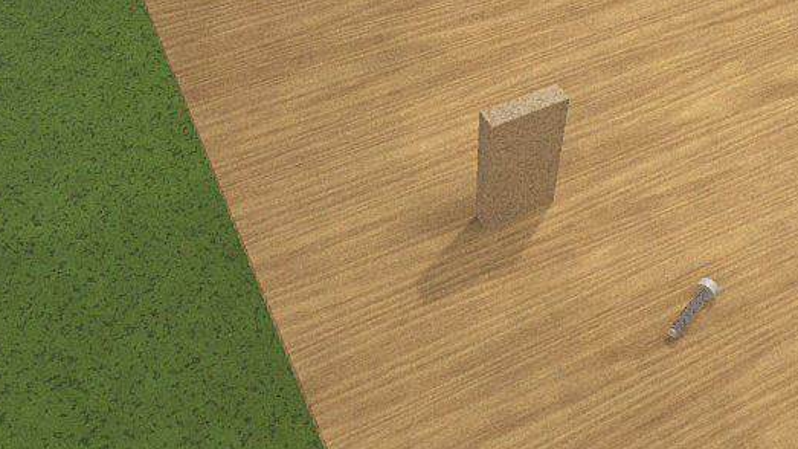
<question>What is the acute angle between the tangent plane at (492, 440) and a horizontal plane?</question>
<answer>0°</answer>
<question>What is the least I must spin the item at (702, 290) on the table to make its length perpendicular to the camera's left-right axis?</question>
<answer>48°</answer>
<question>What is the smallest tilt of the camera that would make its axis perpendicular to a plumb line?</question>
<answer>52°</answer>
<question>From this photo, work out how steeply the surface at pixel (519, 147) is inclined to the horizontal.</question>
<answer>90°</answer>
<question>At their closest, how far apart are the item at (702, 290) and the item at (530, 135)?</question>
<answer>13.0 cm</answer>
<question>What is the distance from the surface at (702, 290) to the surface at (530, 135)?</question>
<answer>16.9 cm</answer>
